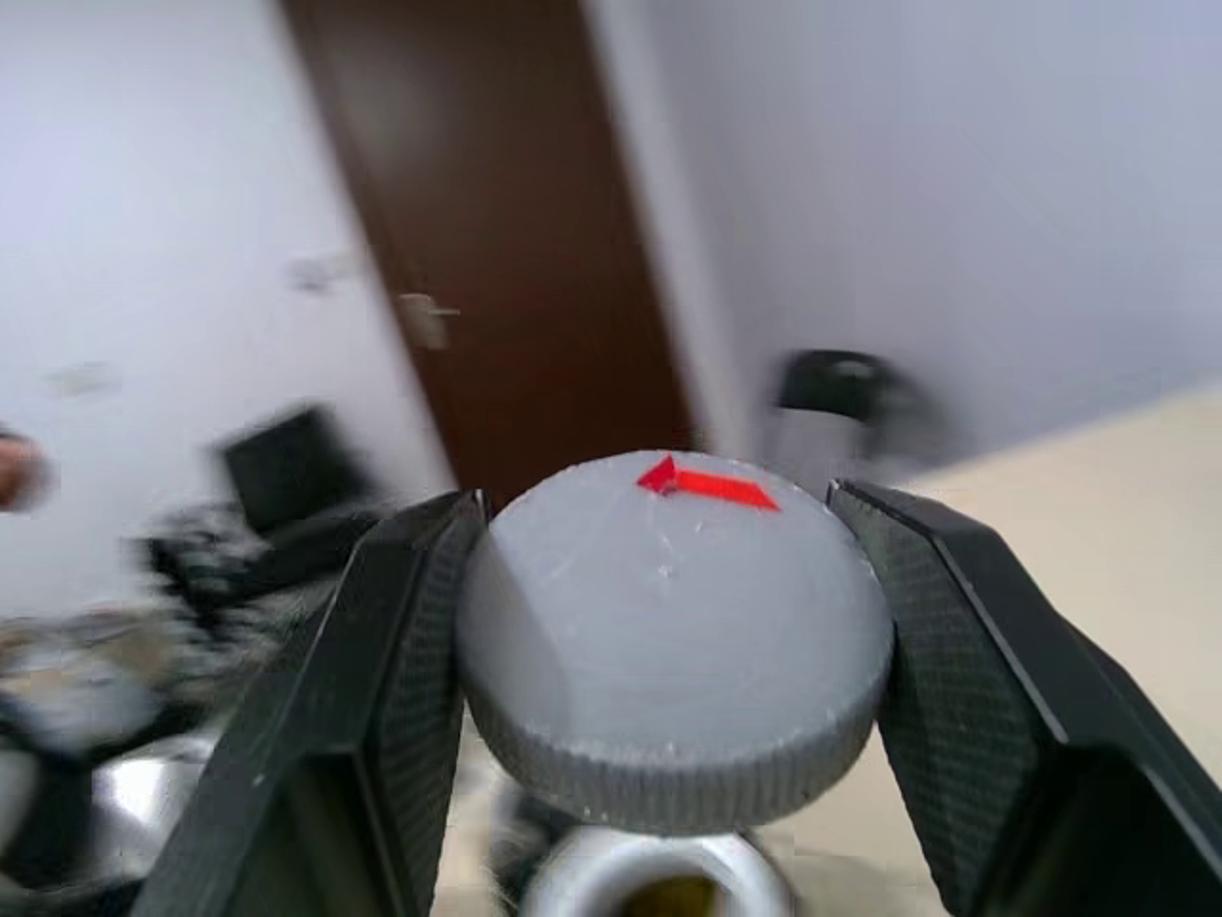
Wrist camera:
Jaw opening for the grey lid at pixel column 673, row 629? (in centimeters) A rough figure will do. Roughly 5 centimeters.
